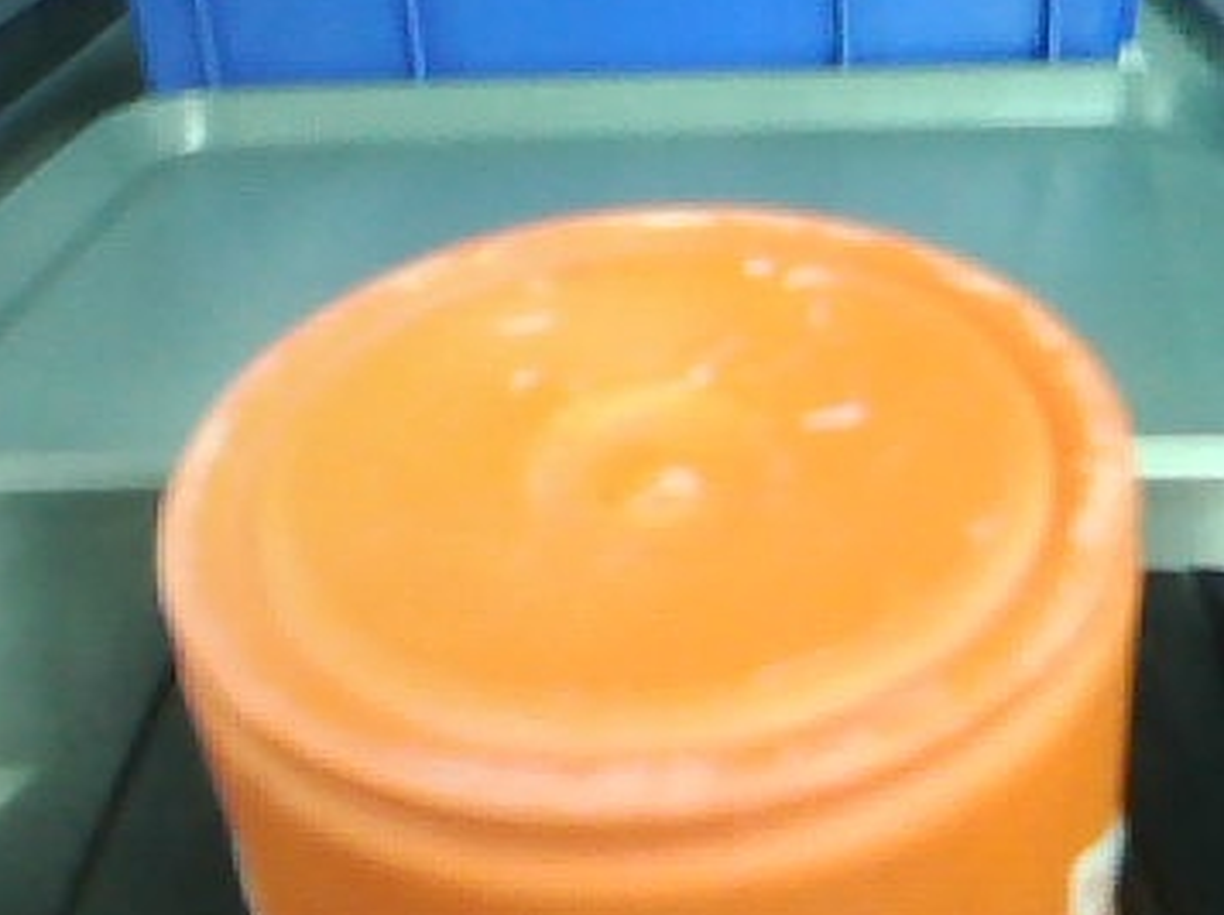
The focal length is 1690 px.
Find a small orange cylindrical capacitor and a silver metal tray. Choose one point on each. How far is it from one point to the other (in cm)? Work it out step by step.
Small orange cylindrical capacitor: at (660, 621), depth ≈ 7.4 cm
Silver metal tray: at (612, 152), depth ≈ 52.8 cm
Offset across the image ≈ 4.5 cm
Depth offset = 52.8 - 7.4 = 45.4 cm
Total distance = √(offset across the image² + depth offset²) = √(4.5² + 45.4²) = 45.6 cm
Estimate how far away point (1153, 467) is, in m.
0.307
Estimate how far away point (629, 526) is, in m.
0.080
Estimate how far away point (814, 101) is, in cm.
54.2
